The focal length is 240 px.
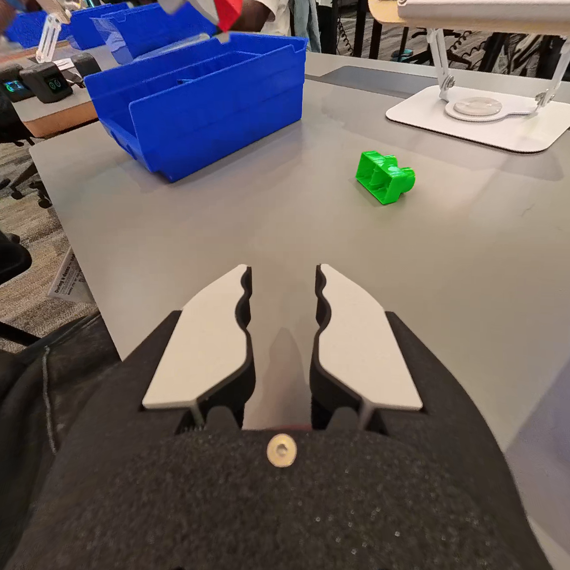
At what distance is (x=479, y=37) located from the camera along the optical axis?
2.397 metres

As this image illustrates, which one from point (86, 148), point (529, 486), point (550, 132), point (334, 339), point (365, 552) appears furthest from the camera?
point (86, 148)

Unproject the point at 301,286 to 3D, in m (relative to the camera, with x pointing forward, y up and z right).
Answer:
(0.220, -0.002, 0.015)

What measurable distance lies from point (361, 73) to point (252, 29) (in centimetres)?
72.2

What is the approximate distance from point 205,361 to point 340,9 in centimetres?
541.3

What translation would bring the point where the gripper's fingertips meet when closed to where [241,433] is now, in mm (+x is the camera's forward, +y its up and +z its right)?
(-91, -42, -9)

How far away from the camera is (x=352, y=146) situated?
1.178 ft

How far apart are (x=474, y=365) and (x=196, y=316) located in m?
0.185

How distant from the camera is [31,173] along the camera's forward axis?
6.144 feet

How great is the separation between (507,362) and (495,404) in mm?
32

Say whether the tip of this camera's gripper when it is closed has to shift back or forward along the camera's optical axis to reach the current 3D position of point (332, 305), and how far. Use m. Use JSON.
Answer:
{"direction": "back", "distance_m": 0.048}

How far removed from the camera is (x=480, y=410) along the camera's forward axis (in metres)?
0.149

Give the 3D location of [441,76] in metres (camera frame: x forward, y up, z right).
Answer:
(0.380, 0.332, 0.249)

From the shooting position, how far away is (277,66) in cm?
34.4

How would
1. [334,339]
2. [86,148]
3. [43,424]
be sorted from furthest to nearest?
[86,148] > [43,424] > [334,339]

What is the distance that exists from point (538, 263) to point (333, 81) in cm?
55.6

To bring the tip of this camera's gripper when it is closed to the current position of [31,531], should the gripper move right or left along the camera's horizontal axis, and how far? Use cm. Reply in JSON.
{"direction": "left", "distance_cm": 4.3}

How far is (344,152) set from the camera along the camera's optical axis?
350 mm

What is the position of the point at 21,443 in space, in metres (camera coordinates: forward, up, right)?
(0.206, -0.137, -0.227)

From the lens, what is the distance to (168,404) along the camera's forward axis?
0.061 m

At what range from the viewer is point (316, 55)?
675 mm

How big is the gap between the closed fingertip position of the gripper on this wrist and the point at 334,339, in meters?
0.071

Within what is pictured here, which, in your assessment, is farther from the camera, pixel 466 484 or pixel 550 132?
pixel 550 132

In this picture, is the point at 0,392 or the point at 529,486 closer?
the point at 529,486

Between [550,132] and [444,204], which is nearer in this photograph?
[444,204]

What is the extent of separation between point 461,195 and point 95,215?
0.460 metres

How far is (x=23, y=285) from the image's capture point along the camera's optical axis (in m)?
1.305
